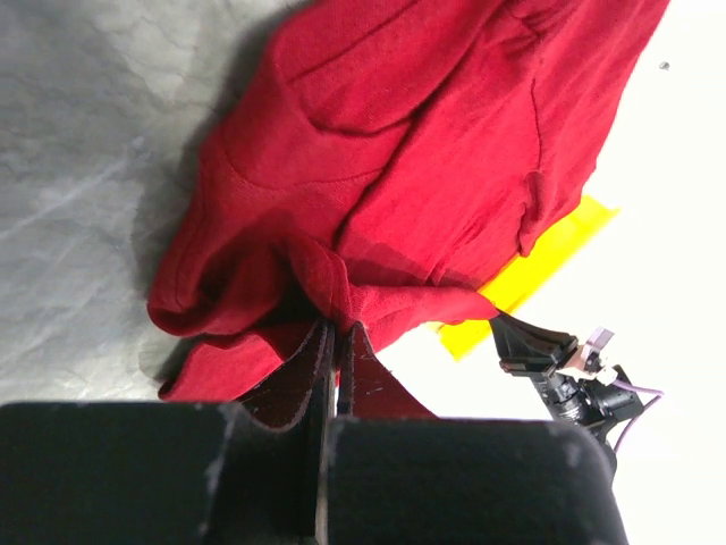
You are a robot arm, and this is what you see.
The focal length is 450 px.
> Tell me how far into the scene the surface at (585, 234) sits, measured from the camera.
723 millimeters.
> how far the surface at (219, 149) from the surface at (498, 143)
approx 167 millimeters
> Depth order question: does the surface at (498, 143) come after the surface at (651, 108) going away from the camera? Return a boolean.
False
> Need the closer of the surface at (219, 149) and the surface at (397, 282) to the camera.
Going with the surface at (219, 149).
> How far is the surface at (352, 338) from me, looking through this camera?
120 millimeters, roughly.
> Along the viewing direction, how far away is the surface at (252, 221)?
Depth: 131 millimeters.
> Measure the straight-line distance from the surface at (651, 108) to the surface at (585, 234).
227 millimeters or so.
